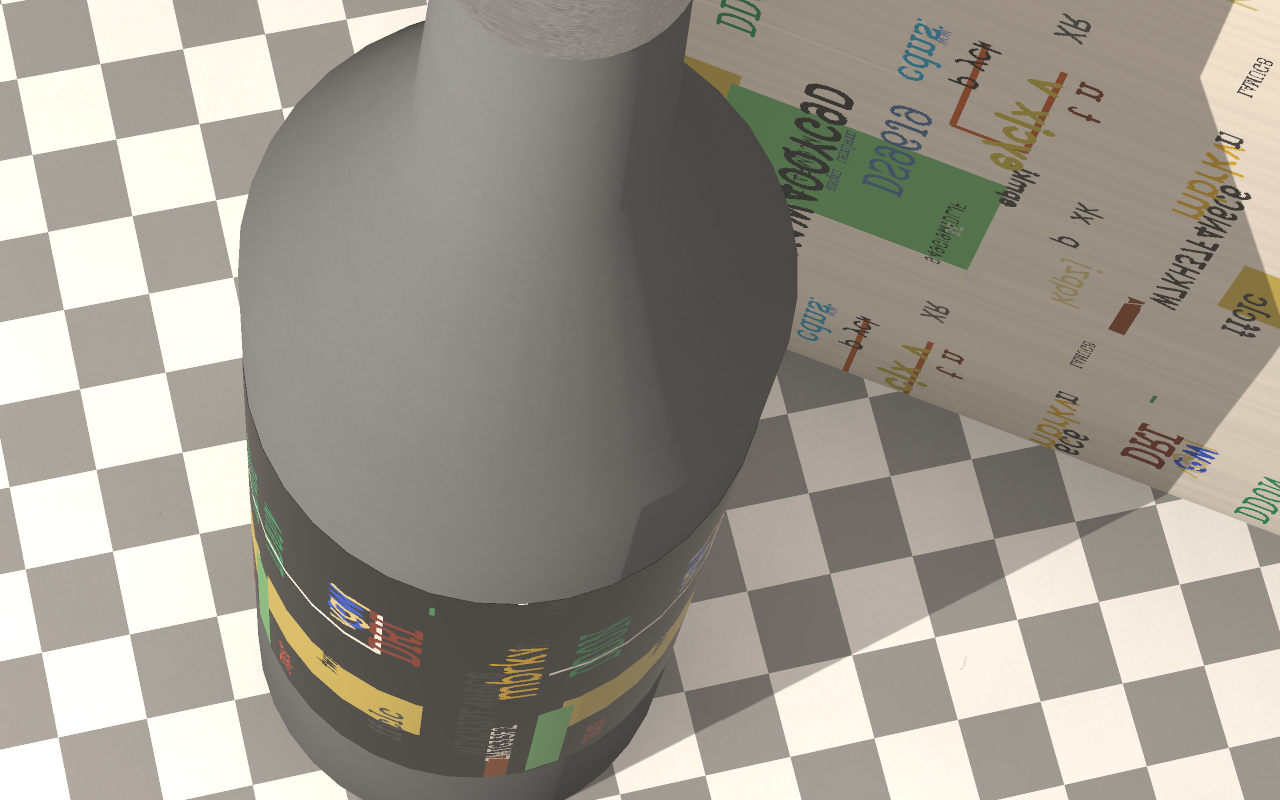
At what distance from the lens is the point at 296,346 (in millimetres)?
451

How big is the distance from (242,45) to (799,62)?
0.16m

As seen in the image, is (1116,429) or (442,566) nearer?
(442,566)

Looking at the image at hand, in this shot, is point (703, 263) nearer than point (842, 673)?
Yes

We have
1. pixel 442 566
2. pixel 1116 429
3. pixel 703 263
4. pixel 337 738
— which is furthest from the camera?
pixel 1116 429

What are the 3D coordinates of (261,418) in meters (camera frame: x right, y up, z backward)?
(-0.053, -0.003, -0.481)

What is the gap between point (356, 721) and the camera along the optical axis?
1.895 ft

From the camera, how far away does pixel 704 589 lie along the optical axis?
25.55 inches

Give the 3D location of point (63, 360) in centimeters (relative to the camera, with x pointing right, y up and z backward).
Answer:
(-10.9, 0.7, -65.2)

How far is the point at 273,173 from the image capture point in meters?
0.46

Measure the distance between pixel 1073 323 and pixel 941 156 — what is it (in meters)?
0.06

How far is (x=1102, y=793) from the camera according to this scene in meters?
0.64

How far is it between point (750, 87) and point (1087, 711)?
0.15 meters

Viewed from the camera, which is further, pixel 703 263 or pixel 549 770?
pixel 549 770

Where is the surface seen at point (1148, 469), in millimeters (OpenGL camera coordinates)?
(97, -13, -655)

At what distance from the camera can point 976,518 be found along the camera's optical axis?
0.66 meters

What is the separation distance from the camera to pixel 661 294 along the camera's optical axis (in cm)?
43.1

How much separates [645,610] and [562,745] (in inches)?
2.74

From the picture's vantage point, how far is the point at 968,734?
2.114 ft

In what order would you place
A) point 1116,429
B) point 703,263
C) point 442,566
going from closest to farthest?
point 703,263 → point 442,566 → point 1116,429

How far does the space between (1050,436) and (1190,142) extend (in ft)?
0.45

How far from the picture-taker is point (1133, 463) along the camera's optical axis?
0.66 meters

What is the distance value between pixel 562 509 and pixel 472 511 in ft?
0.04
